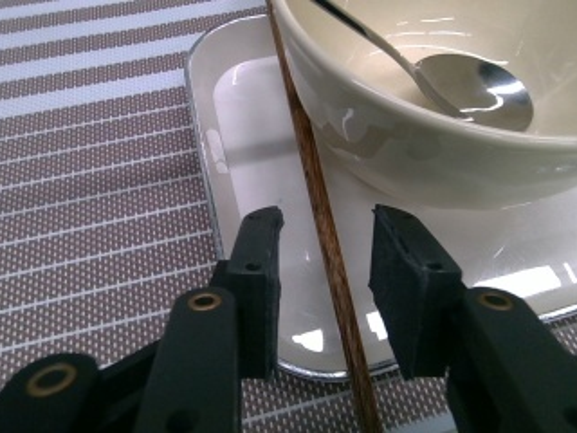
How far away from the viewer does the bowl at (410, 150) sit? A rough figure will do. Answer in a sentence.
The bowl at (410, 150) sits 0.09 m from the camera.
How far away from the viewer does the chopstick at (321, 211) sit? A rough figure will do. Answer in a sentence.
The chopstick at (321, 211) sits 0.14 m from the camera.
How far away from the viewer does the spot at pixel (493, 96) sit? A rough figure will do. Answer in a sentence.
The spot at pixel (493, 96) sits 0.15 m from the camera.
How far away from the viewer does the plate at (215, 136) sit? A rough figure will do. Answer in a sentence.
The plate at (215, 136) sits 0.16 m from the camera.
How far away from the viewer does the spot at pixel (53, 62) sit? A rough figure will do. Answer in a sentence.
The spot at pixel (53, 62) sits 0.18 m from the camera.
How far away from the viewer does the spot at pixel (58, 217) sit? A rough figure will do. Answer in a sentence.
The spot at pixel (58, 217) sits 0.15 m from the camera.
